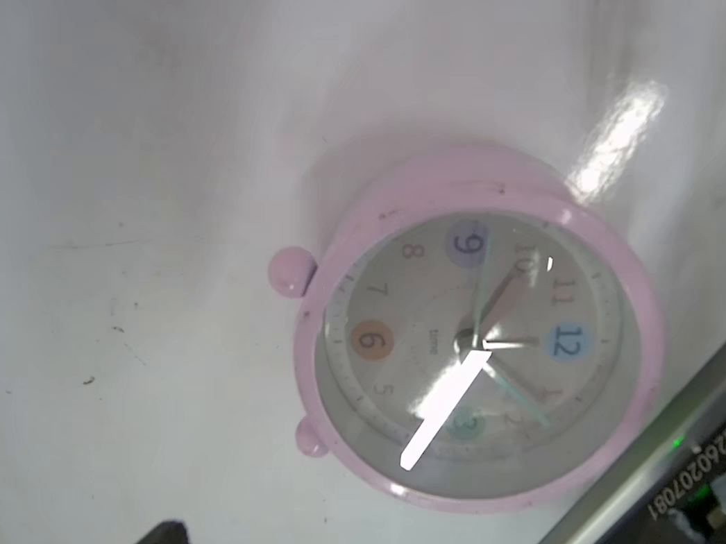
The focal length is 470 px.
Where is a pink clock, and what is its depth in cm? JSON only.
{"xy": [480, 332], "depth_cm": 12.7}
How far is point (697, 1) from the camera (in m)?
0.106
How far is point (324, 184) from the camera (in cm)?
12.8
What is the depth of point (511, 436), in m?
0.131
